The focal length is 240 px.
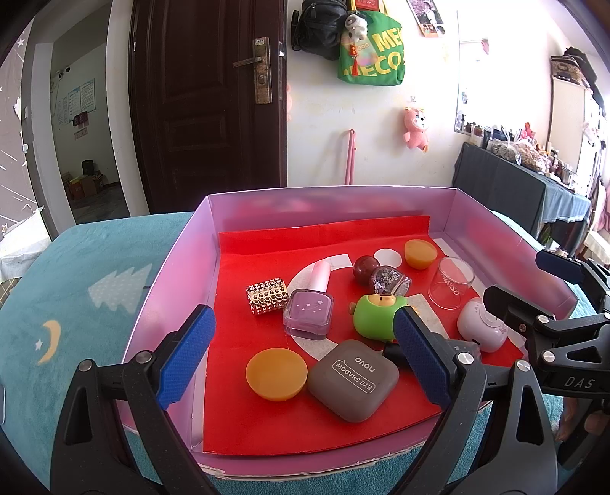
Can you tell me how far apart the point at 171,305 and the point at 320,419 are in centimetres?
11.8

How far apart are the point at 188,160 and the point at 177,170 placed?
0.096m

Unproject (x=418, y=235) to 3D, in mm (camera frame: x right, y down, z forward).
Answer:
(148, -10, 276)

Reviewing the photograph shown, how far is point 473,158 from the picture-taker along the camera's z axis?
107.3 cm

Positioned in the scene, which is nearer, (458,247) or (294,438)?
(294,438)

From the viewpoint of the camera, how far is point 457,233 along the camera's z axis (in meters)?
0.270

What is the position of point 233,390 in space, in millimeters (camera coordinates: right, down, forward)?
(-46, 97, 129)

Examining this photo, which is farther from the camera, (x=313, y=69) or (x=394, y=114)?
(x=394, y=114)

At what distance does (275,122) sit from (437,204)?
2.249 feet

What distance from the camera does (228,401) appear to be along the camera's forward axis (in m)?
0.120

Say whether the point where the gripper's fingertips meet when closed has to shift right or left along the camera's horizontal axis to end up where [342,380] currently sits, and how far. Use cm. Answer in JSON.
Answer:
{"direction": "right", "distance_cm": 2.3}

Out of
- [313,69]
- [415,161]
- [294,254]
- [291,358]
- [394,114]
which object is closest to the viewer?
[291,358]

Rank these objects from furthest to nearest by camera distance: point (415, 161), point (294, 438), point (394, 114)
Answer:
point (415, 161) > point (394, 114) > point (294, 438)

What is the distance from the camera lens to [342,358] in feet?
0.438

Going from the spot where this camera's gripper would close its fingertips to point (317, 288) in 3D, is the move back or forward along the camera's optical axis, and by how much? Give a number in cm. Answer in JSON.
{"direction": "forward", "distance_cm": 6.0}

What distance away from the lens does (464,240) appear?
25.7cm

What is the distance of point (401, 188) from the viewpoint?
0.253 m

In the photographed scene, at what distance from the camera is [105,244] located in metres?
0.274

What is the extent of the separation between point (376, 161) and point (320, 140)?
0.330 metres

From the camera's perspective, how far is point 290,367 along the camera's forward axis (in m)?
0.130

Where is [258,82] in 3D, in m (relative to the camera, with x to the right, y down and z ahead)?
(-0.158, -0.569, 0.682)

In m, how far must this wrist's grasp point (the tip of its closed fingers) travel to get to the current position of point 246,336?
0.068

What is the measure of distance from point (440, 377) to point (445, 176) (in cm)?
157.8

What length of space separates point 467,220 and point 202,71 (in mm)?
980

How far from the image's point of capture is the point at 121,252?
258 mm

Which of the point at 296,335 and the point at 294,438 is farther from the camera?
the point at 296,335

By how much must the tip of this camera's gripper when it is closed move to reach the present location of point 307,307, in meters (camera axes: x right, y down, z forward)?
(0.003, 0.013, 0.041)
